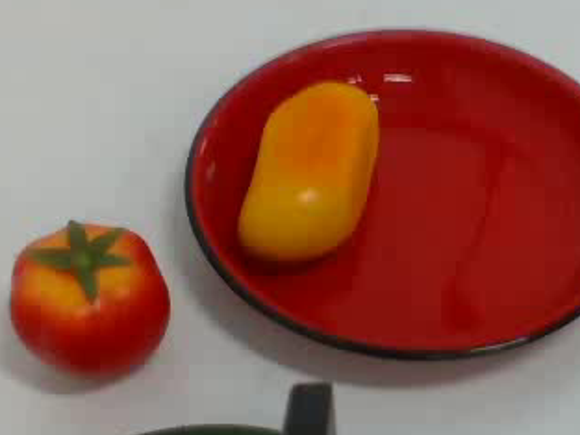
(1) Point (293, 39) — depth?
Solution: 0.734 meters
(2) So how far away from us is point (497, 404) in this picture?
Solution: 0.523 meters
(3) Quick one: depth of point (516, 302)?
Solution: 0.556 meters
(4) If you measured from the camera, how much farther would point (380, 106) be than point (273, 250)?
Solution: 0.103 meters
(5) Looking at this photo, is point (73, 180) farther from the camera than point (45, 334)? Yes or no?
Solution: yes
